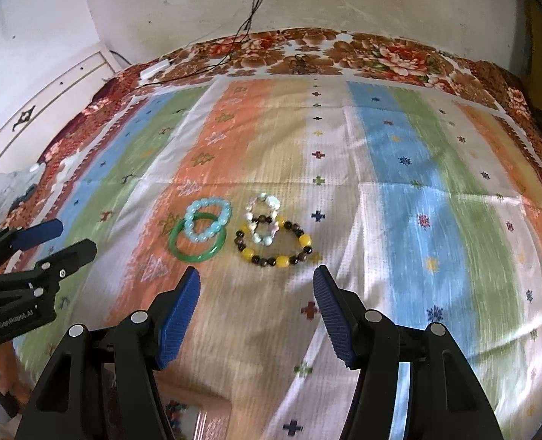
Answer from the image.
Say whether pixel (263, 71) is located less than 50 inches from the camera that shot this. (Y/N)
Y
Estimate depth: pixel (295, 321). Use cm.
~20.6 centimeters
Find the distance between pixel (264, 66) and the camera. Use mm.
~623 millimeters
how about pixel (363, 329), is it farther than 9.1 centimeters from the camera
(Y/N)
N
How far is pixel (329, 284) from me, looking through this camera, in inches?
~3.7 inches
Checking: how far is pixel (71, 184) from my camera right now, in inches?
~15.7 inches
